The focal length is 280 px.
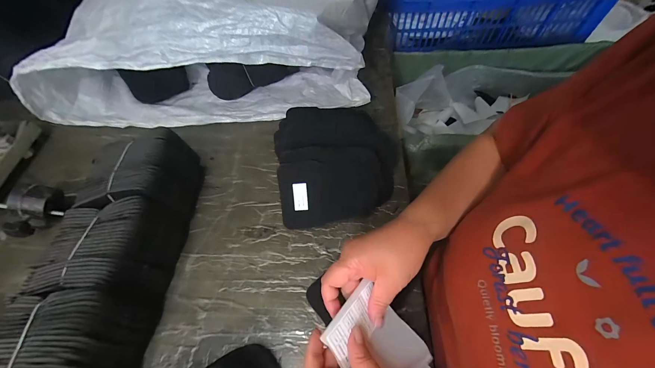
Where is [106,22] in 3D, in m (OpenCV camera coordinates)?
(-0.336, -0.246, 0.421)

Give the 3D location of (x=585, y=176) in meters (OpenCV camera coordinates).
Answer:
(0.185, -0.005, 0.197)

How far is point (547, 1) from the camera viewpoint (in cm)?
72.8

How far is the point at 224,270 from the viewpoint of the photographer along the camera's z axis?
1.352 ft

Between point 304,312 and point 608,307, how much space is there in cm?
30.5

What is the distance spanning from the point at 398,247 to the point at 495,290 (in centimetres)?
8.9

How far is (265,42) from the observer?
382 millimetres

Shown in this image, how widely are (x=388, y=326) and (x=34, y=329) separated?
14.77 inches

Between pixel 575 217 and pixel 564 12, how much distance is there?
34.49 inches

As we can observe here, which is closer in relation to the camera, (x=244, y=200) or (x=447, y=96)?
(x=244, y=200)

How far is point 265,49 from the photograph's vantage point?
0.390 m

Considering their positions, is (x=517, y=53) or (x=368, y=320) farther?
(x=517, y=53)

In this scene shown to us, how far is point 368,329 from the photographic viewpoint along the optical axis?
284 millimetres

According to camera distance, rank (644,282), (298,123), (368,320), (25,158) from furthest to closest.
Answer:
(25,158) > (298,123) > (368,320) > (644,282)

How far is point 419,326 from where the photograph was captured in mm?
356

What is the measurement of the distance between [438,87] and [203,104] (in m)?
0.578

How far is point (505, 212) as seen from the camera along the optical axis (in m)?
0.249

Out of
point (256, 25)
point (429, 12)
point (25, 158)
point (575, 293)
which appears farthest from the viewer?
point (429, 12)

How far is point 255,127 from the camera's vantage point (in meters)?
0.540

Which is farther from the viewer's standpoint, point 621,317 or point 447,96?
point 447,96

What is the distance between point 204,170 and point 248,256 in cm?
19.4

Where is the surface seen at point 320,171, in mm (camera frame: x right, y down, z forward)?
(-10, -19, 416)

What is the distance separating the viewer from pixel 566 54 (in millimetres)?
767
